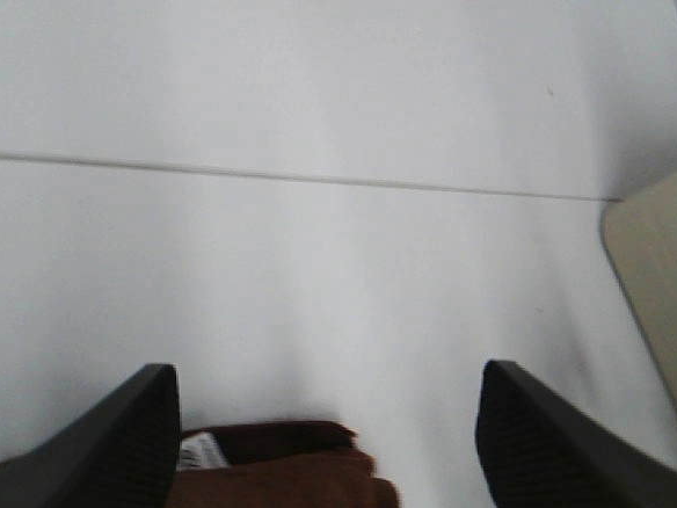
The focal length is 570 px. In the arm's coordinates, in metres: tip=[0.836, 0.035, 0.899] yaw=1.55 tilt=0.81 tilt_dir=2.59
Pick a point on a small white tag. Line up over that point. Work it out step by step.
Small white tag: at (199, 452)
Going straight down, the gripper lands at: (142, 422)
Error right in the picture: about 0.023 m
Error up in the picture: about -0.013 m
Picture right, in the arm's axes = (cos(yaw), sin(yaw)) = (cos(1.55), sin(1.55)) = (0.021, 1.000)
Picture up, in the arm's axes = (-sin(yaw), cos(yaw)) = (-1.000, 0.021)
Move = error right * picture right + error up * picture up = 0.023 * (0.021, 1.000) + (-0.013) * (-1.000, 0.021) = (0.013, 0.023) m
Goal = tip + move = (0.836, 0.035) + (0.013, 0.023) = (0.849, 0.058) m
Length of the move = sqrt(0.013^2 + 0.023^2) = 0.026 m
Lined up already (within 0.02 m)? 0.026 >= 0.02, so no
